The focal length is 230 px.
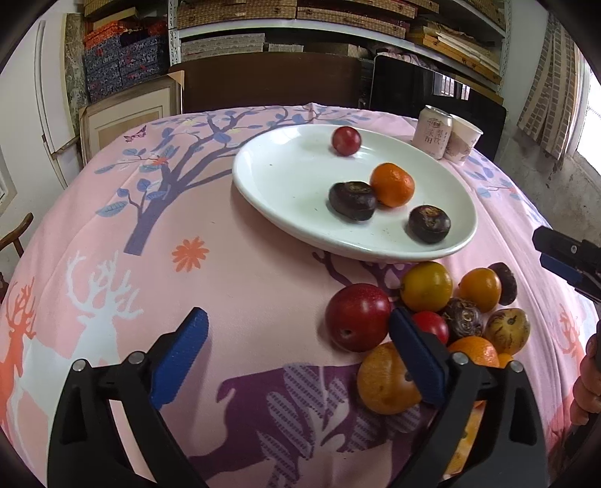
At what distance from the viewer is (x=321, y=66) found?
0.808 metres

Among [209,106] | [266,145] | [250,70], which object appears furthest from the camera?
[209,106]

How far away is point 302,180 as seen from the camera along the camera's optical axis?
0.243m

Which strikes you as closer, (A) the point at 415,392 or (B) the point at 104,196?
(A) the point at 415,392

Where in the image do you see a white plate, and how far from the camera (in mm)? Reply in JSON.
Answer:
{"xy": [285, 176], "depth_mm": 246}

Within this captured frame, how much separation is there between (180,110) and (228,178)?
0.907 meters

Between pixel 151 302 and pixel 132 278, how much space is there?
0.109ft

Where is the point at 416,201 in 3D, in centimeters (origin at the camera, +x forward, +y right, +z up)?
(23.3, 13.4, 5.3)

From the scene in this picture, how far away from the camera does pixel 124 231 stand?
185mm

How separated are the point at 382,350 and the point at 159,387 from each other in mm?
103

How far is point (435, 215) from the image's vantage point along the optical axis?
0.568ft

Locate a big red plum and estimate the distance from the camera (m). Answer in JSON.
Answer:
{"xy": [357, 316], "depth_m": 0.111}

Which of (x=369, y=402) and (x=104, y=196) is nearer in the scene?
(x=369, y=402)

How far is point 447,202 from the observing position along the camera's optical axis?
22.3cm

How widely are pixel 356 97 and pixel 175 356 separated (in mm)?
1188

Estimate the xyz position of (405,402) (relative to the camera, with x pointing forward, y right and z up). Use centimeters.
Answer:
(8.7, 5.5, -7.8)

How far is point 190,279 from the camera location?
6.20 inches

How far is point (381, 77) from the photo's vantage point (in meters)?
0.777

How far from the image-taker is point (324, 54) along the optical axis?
76.9cm
